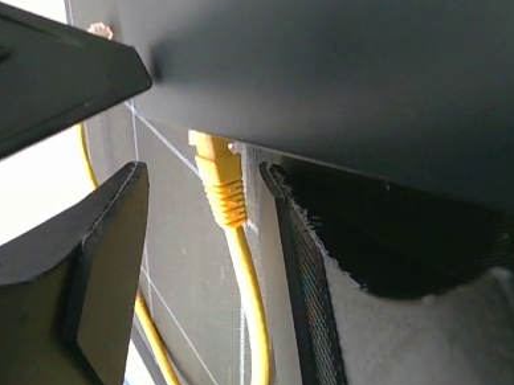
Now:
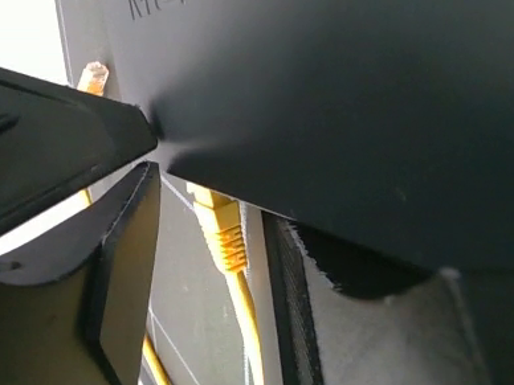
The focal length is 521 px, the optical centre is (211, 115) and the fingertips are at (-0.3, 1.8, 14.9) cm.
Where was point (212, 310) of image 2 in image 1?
[210, 269]
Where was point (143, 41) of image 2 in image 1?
out of view
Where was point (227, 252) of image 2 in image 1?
[227, 205]
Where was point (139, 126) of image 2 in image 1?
[134, 65]
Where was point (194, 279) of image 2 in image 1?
[192, 241]
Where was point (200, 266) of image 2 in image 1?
[199, 226]
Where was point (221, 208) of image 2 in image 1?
[223, 159]
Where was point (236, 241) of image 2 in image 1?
[237, 195]
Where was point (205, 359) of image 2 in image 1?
[201, 321]
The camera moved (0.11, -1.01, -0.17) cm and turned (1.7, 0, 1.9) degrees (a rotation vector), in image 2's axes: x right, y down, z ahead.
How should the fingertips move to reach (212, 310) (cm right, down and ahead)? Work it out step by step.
Same point in image 1: (210, 269)
Lens distortion: small
With the camera's turn undone = (210, 269) rotated by (-1.7, 0, -1.9) degrees = (215, 286)
Shift in y = 286 - 310 = -24 px
Pixels from centre = 286 - 115 = 171 px
Depth = (focal length * move down - pixels from centre * move ahead) / shift = (521 * (-1.01) - 171 * (-0.17)) / (-24) = (-526.21 - (-29.07)) / (-24) = -497.14 / (-24) = 20.7 cm
Right of the camera = (x - centre x) * depth / focal length = (212 - 211) * 20.7 / 521 = 0.0 cm
Down from the camera = (y - centre y) * depth / focal length = (310 - 115) * 20.7 / 521 = 7.7 cm
Offset = (right, down, depth) - fingertips = (0.0, 7.7, 20.7) - (-0.3, 1.8, 14.9) = (0.3, 5.9, 5.8) cm
Is that point where the fingertips would close? no
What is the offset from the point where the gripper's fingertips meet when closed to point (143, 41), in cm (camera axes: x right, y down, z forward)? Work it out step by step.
Same point in image 1: out of view, so can't triangulate
Estimated depth: about 13.8 cm
Right of the camera = (x - centre x) * depth / focal length = (143 - 211) * 13.8 / 521 = -1.8 cm
Down from the camera = (y - centre y) * depth / focal length = (41 - 115) * 13.8 / 521 = -2.0 cm
Offset = (right, down, depth) - fingertips = (-1.8, -2.0, 13.8) - (-0.3, 1.8, 14.9) = (-1.5, -3.8, -1.1) cm
Is that point where the fingertips would close? no
